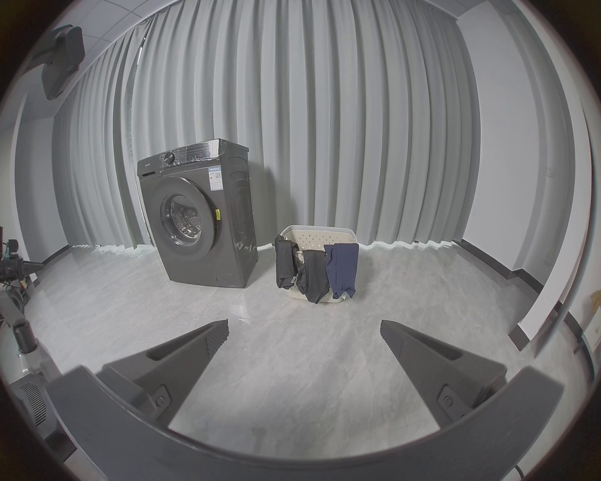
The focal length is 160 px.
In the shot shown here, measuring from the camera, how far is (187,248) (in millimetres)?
796

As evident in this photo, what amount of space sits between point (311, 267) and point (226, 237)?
45.9 cm

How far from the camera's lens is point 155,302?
775 mm

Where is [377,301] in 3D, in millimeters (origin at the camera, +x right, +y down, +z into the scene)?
(434, 342, 833)

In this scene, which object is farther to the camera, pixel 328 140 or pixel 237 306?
pixel 328 140

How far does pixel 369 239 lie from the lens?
139.1cm

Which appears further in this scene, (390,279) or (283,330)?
(390,279)

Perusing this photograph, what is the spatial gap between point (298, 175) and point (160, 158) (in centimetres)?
92.7

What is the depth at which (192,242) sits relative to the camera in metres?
0.802

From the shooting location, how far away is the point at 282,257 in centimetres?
72.0

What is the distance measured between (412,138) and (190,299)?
2.036 metres

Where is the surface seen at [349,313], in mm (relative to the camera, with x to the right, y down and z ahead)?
(249, 374, 771)

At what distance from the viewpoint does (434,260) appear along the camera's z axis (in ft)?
3.879

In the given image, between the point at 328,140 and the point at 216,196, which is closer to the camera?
the point at 216,196

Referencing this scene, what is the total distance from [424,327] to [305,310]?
0.617 metres

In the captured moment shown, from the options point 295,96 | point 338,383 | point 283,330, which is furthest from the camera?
point 295,96

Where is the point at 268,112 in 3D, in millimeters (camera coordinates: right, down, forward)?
(-236, -941, 1006)

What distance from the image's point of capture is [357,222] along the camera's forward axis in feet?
4.581

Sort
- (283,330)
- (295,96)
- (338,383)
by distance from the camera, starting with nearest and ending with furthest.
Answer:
1. (338,383)
2. (283,330)
3. (295,96)

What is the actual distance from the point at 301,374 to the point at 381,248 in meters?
1.262

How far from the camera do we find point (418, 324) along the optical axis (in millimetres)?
649

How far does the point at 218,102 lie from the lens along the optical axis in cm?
93.8

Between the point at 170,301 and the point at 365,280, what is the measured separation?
125.5 centimetres
